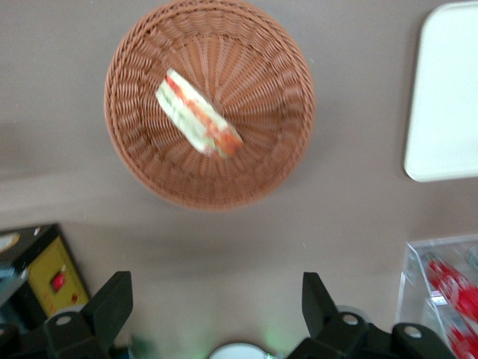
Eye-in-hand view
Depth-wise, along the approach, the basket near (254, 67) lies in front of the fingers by 11.6in.
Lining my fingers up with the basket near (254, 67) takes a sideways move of 1.3in right.
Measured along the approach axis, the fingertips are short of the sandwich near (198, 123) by 8.2in.
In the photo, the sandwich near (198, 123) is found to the left of the gripper.
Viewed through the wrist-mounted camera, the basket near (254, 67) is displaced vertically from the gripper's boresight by 6.9in up.
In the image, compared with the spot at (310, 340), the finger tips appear higher.
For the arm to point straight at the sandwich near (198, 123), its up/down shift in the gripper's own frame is 3.6in up.
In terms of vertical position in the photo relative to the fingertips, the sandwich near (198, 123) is further up.
